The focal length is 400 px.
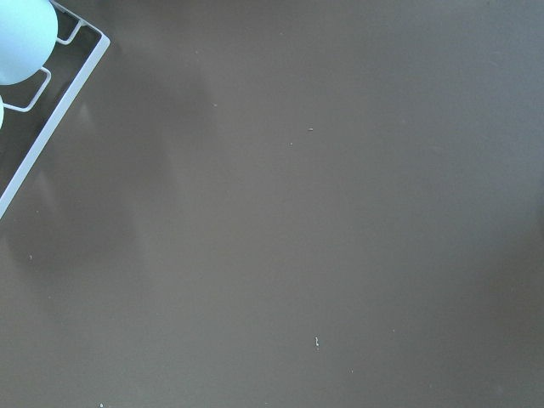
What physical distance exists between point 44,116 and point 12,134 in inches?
1.21

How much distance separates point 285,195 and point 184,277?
0.105 m

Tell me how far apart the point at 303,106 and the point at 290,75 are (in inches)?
1.09

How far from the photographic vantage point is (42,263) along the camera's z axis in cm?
32.6

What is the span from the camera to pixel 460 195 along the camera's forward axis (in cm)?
32.2

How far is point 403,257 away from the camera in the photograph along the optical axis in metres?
0.322

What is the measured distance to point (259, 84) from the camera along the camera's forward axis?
0.322m

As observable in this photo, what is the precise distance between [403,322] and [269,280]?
0.375 feet

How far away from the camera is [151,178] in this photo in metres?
0.324

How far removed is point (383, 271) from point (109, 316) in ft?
0.747

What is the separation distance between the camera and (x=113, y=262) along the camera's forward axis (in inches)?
12.78

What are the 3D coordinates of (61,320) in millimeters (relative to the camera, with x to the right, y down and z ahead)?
(-174, 95, 326)

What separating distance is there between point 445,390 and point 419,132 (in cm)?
21.1

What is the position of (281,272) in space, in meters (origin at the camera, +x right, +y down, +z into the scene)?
(0.008, 0.054, 0.321)

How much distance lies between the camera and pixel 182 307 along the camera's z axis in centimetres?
32.3

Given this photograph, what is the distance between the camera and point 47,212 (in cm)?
32.7

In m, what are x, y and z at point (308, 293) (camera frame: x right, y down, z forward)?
(0.030, 0.071, 0.321)

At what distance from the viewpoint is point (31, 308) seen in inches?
12.86
